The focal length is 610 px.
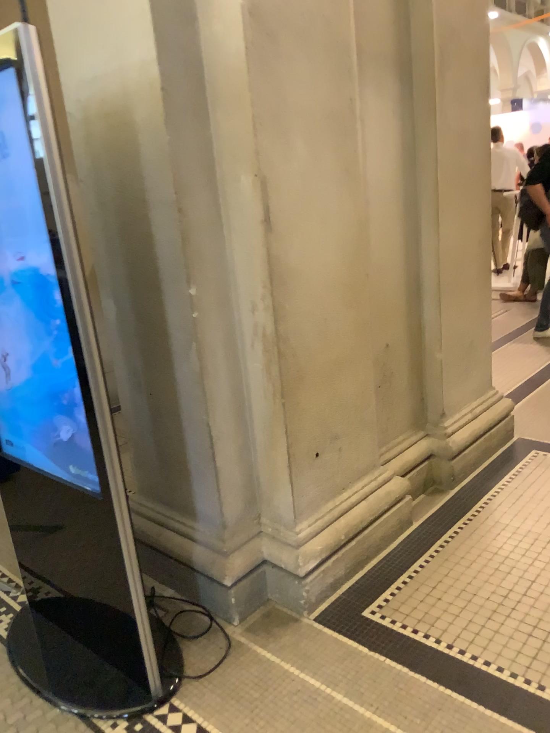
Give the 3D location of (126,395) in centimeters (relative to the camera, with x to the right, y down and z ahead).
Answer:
(-57, 12, 232)

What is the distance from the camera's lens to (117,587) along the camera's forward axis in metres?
2.37

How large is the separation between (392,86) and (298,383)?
4.33ft

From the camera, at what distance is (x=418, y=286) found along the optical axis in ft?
9.09

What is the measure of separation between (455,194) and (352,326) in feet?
3.08

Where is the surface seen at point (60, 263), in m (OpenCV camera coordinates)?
(-0.53, -0.25, 1.48)

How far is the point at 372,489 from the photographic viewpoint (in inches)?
95.5

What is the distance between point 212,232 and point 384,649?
4.69 feet

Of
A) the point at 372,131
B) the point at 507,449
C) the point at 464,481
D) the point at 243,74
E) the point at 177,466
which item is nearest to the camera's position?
the point at 243,74

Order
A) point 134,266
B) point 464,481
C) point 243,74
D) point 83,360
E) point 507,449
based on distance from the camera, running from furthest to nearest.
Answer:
point 507,449
point 464,481
point 134,266
point 243,74
point 83,360

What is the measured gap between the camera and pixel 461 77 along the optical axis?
8.79 feet

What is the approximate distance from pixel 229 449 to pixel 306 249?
2.41 feet

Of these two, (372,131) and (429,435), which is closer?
(372,131)

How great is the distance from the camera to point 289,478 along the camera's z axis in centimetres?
210

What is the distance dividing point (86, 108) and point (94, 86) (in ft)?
0.30

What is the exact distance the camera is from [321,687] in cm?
179

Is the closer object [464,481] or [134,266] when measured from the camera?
[134,266]

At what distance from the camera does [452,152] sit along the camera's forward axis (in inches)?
106

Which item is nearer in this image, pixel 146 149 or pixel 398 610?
pixel 146 149

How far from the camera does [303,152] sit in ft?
6.42

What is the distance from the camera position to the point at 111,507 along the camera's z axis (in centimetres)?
167

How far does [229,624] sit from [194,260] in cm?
124

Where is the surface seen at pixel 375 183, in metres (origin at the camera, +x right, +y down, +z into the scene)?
(0.39, -0.72, 2.41)
